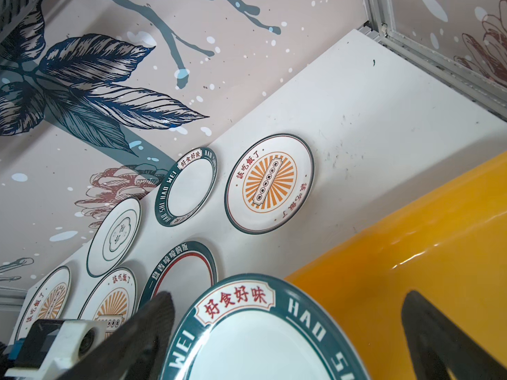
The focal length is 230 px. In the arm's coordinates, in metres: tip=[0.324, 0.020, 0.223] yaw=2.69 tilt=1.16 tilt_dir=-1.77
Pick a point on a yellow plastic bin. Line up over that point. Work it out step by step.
Yellow plastic bin: at (504, 245)
Going straight down, the gripper lands at: (382, 327)
Gap right in the picture ≈ 0.125 m
Gap up in the picture ≈ 0.058 m
Picture right, in the arm's axes = (cos(yaw), sin(yaw)) = (cos(2.69), sin(2.69)) = (-0.900, 0.436)
Picture up, in the arm's axes = (-sin(yaw), cos(yaw)) = (-0.436, -0.900)
Move = gap right · picture right + gap up · picture up = 0.125 · (-0.900, 0.436) + 0.058 · (-0.436, -0.900) = (-0.138, 0.002) m
Goal = tip + move = (0.324, 0.020) + (-0.138, 0.002) = (0.186, 0.022) m
Length of the move = √((-0.138)² + 0.002²) = 0.138 m
Lined up before moving (within 0.02 m)? 0.138 ≥ 0.02, so no
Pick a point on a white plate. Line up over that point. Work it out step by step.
White plate: at (269, 182)
Going straight down, the gripper lands at: (382, 327)
Gap right in the picture ≈ -0.148 m
Gap up in the picture ≈ 0.212 m
Picture right, in the arm's axes = (cos(yaw), sin(yaw)) = (cos(2.69), sin(2.69)) = (-0.900, 0.436)
Picture up, in the arm's axes = (-sin(yaw), cos(yaw)) = (-0.436, -0.900)
Move = gap right · picture right + gap up · picture up = -0.148 · (-0.900, 0.436) + 0.212 · (-0.436, -0.900) = (0.041, -0.255) m
Goal = tip + move = (0.324, 0.020) + (0.041, -0.255) = (0.365, -0.235) m
Length of the move = √(0.041² + (-0.255)²) = 0.258 m
Lined up before moving (within 0.02 m)? 0.258 ≥ 0.02, so no
